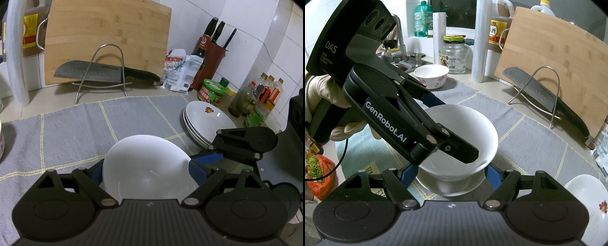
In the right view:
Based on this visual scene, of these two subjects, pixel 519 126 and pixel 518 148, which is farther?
pixel 519 126

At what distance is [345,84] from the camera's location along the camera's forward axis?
7.2 cm

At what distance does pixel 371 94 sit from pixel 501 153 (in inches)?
9.75

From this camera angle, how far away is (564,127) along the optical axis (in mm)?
314

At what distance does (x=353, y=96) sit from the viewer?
72 mm

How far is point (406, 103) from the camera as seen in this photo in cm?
10.0

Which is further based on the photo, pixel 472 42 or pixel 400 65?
pixel 400 65

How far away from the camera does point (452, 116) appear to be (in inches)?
7.15

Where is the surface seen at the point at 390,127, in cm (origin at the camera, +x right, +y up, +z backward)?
(-3.2, 0.1, -7.1)

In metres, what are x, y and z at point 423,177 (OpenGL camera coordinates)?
(-0.036, -0.061, -0.168)

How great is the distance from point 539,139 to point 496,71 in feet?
0.758

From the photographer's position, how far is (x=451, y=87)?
0.425m

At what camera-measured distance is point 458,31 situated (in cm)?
60.4

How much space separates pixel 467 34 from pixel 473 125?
61.2cm

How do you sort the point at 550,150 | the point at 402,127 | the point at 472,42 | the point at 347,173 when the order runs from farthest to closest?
the point at 472,42 > the point at 550,150 > the point at 347,173 > the point at 402,127

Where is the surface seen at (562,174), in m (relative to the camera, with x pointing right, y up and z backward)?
(0.233, -0.094, -0.214)

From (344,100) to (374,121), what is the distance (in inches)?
2.39

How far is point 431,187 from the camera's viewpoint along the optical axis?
16.0 centimetres

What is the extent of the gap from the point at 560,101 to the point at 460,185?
0.302 meters

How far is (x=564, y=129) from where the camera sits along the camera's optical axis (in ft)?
1.020

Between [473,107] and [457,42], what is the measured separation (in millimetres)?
262

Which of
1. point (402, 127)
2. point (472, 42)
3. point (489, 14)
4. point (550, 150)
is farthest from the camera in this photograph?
point (472, 42)

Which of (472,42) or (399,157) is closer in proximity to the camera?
(399,157)
